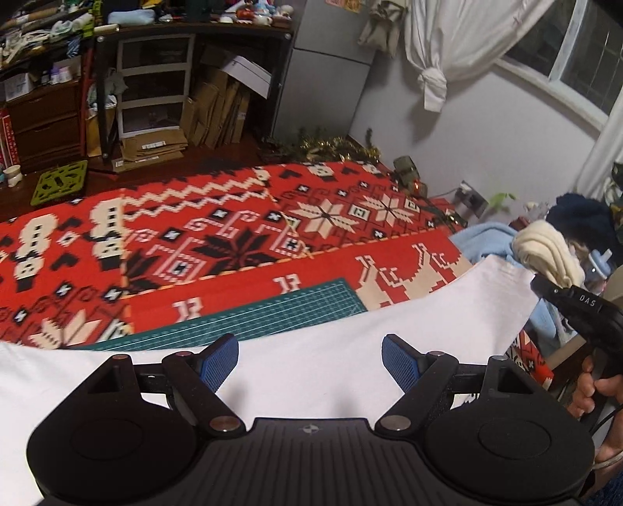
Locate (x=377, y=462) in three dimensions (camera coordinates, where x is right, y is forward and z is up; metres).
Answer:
(0.013, 0.049, -0.039)

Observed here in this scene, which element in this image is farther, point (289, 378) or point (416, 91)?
point (416, 91)

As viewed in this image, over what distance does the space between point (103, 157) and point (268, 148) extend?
0.95m

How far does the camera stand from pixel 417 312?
1.074ft

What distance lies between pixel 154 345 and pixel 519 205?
1.27 meters

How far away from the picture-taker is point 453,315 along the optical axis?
341mm

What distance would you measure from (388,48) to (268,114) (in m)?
0.77

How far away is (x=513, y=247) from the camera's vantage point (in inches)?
17.78

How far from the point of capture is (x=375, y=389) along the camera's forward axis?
0.832ft

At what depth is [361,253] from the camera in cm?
38.9

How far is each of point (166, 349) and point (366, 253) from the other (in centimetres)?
27.8

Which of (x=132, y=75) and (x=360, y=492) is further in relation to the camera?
(x=132, y=75)

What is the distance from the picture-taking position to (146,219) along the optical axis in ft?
1.12

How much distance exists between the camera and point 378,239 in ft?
1.39

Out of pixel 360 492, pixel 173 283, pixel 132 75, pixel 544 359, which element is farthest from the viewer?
pixel 132 75

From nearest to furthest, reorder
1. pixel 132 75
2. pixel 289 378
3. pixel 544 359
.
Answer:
pixel 289 378
pixel 544 359
pixel 132 75

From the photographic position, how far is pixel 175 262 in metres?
0.31

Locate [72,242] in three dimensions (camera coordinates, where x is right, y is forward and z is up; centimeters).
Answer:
(-31.4, 28.1, 4.0)

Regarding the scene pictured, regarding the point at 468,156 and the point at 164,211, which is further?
the point at 468,156

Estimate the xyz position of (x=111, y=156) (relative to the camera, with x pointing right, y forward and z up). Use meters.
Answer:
(-1.098, 1.212, 0.634)

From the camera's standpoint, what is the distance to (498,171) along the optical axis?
1027mm

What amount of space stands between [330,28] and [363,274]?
147.4cm

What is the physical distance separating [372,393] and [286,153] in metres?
1.46
